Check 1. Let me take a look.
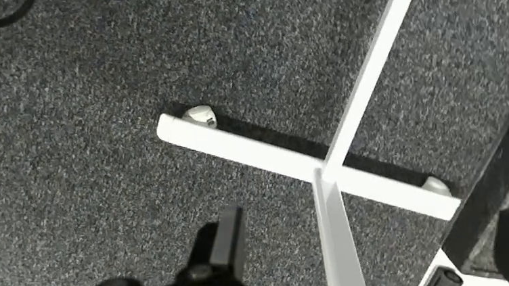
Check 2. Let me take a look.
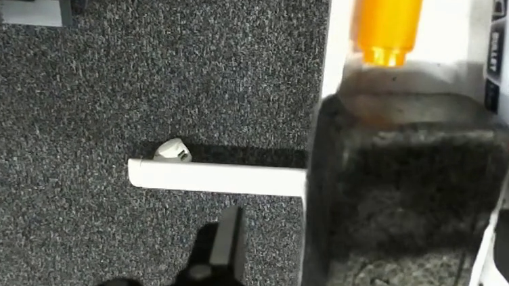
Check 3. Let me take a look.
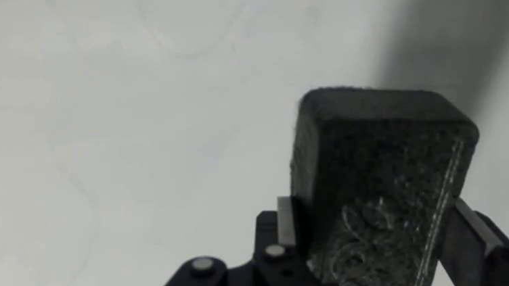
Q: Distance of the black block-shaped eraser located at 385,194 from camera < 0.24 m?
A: Yes
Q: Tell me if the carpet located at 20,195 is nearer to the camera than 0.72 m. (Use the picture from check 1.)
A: No
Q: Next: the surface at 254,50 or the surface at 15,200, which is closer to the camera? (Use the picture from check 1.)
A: The surface at 254,50
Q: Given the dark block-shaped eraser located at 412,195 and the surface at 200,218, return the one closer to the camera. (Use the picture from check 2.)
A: The dark block-shaped eraser located at 412,195
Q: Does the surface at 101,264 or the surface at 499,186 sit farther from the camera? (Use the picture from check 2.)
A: The surface at 101,264
